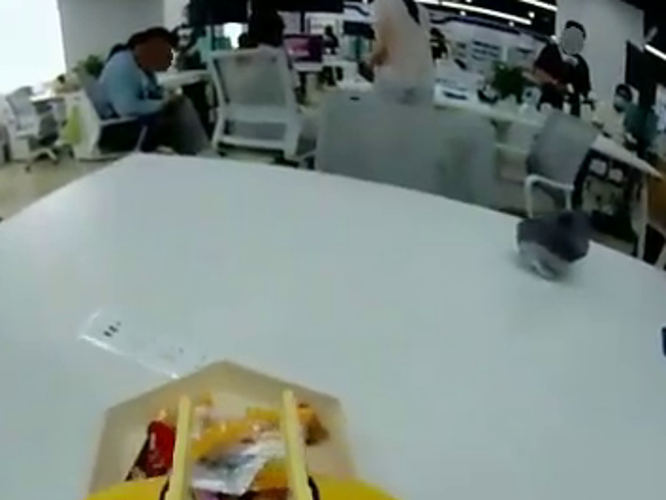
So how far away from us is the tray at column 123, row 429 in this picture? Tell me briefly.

Depth: 264 mm.

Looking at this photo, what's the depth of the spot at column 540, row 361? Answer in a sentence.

That's 419 mm.

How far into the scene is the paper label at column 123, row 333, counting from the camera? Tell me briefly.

Depth: 388 mm.

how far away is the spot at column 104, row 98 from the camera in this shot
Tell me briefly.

Roughly 1938 mm from the viewpoint.

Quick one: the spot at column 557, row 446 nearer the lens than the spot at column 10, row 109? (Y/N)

Y

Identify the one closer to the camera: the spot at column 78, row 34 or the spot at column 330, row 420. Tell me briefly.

the spot at column 330, row 420

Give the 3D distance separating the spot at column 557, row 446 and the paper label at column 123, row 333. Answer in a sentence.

I get 479 mm.

